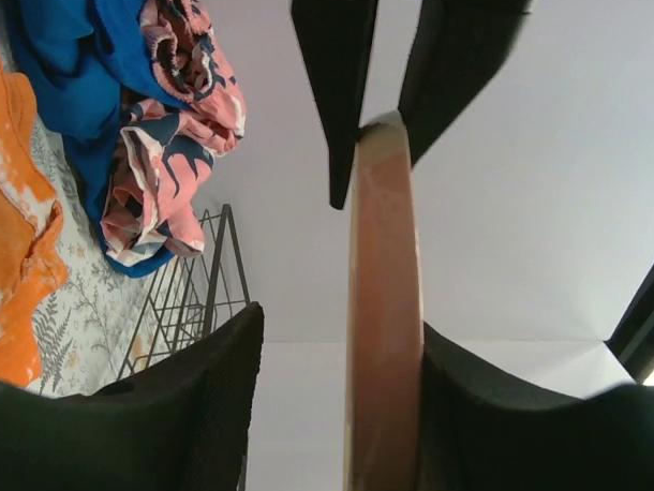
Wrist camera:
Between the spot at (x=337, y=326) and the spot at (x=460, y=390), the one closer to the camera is the spot at (x=460, y=390).
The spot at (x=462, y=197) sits 74 centimeters from the camera.
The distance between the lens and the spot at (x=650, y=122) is 67 centimeters.
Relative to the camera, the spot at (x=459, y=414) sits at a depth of 7 centimeters.
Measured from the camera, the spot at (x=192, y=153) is 47 centimeters away.
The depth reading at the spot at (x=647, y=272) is 87 centimeters.
